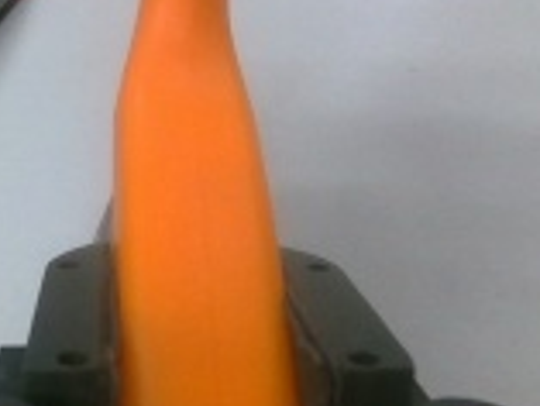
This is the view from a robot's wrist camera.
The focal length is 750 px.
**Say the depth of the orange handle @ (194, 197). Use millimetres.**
Roughly 92 mm.

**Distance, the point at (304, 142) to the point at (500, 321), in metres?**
About 0.065 m, straight-line.

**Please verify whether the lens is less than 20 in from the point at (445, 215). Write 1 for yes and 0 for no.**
1

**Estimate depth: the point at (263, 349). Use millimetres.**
It's roughly 85 mm from the lens.

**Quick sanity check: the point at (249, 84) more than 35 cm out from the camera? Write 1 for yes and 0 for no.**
0

